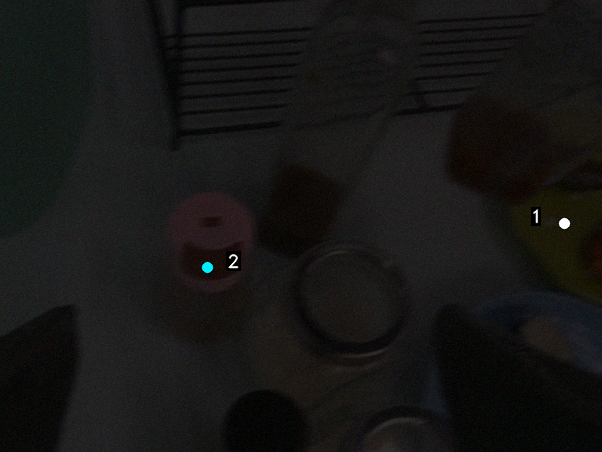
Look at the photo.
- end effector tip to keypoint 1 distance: 41.8 centimetres.
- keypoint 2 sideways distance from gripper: Left by 2.7 centimetres.
